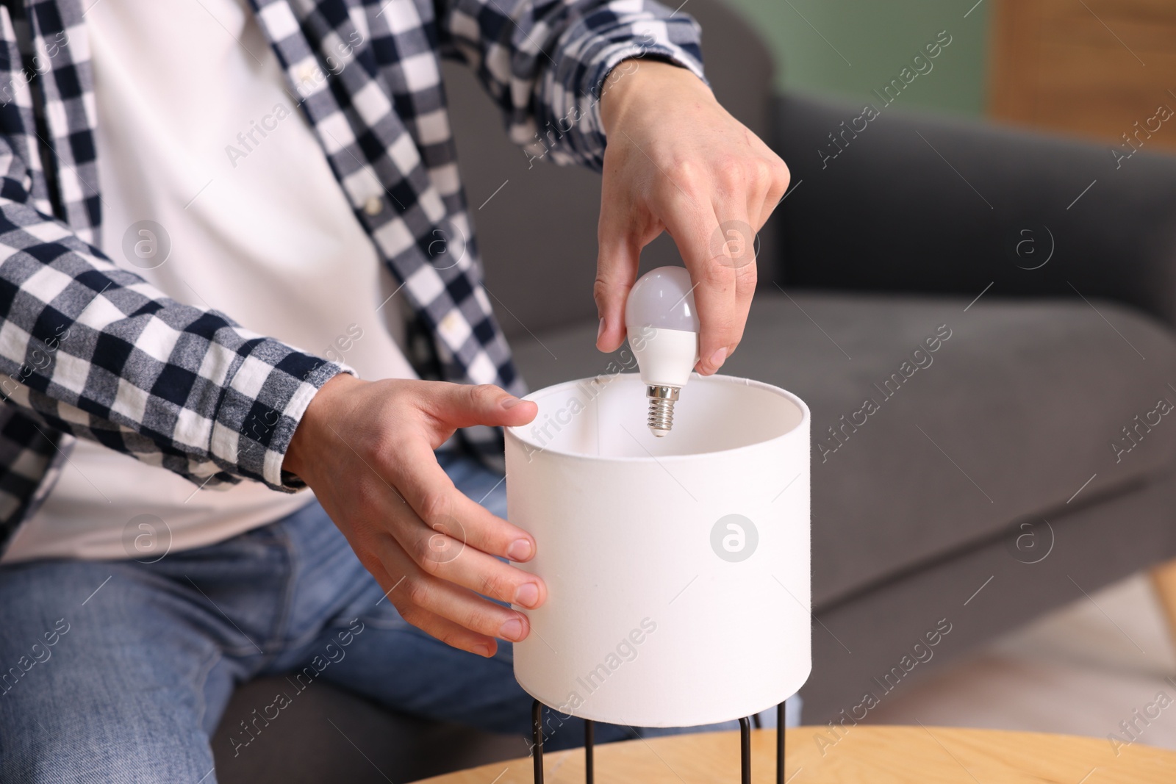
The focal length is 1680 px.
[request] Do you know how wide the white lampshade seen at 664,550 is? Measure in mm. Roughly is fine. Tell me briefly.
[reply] Around 161 mm across.
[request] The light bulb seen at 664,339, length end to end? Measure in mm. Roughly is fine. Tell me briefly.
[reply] Roughly 81 mm at its longest.
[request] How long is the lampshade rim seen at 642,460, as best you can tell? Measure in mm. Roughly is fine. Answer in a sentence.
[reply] It's about 142 mm long.
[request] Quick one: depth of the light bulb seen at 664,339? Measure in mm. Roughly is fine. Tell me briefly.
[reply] Around 803 mm.
